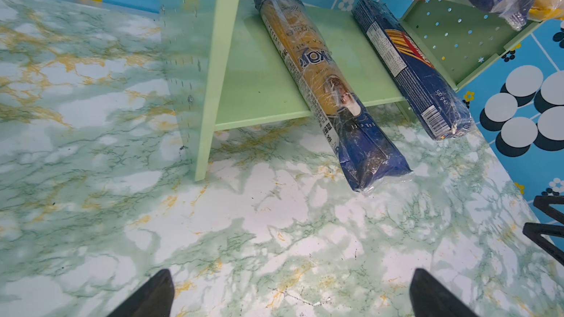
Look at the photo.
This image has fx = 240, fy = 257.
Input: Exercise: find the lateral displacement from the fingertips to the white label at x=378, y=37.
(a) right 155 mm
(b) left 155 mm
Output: (a)
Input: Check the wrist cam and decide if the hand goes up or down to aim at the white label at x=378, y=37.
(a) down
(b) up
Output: (b)
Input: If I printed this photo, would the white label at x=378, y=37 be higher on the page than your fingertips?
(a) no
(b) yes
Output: (b)
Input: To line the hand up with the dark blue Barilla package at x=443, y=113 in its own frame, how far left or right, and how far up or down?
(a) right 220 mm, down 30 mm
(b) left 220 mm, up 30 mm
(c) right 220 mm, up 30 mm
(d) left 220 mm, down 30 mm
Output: (a)
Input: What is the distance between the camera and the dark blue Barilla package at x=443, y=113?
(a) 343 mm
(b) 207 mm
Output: (a)
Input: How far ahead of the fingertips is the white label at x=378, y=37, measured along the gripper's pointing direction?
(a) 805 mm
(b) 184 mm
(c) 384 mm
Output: (c)
